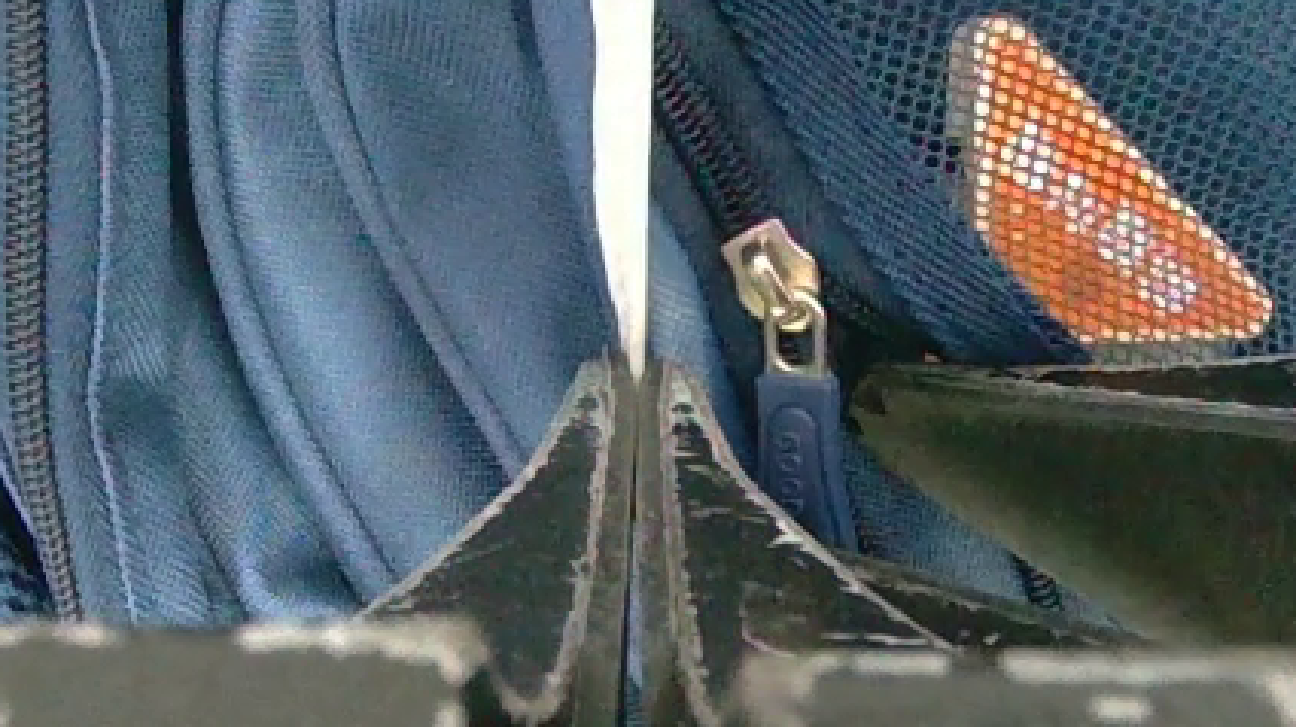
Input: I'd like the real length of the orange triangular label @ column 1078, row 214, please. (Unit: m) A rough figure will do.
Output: Approximately 0.05 meters.
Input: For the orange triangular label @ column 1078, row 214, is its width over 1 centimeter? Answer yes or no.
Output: Yes.
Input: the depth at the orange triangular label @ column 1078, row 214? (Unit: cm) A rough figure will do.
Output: Approximately 16 centimeters.
